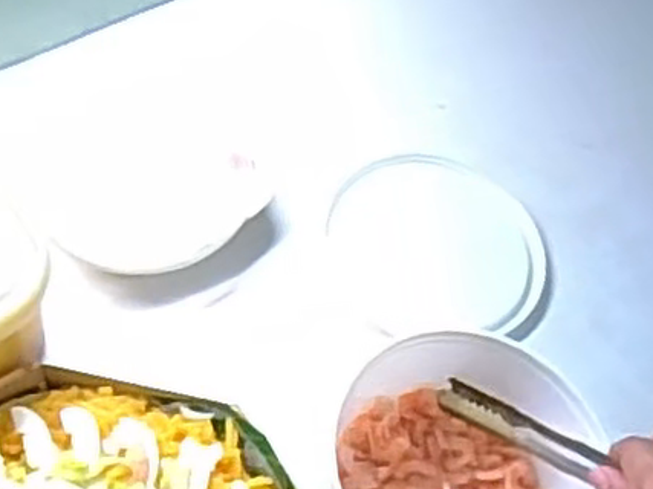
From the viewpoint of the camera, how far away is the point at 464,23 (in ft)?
3.160

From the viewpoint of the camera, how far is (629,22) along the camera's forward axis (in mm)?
1033

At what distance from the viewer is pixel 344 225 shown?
0.759m

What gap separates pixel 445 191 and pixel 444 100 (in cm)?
11.2

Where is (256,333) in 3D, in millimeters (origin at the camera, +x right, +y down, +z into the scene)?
(-52, 64, 714)

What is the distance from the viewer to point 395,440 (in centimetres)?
64.0

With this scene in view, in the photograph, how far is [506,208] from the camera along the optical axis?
79.1cm

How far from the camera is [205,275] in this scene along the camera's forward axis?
2.337 feet

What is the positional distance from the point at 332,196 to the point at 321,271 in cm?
6.7

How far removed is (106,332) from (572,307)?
34.4 centimetres

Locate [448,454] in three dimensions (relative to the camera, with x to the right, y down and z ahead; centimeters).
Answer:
(7.7, 13.4, 65.1)

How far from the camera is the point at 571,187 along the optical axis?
831 millimetres

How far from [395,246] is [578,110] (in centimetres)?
27.3

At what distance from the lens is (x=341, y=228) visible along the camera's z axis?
75.8 centimetres

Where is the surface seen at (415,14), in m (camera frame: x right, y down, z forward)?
(0.086, -0.224, 0.942)

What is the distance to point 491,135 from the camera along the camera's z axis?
85.5cm
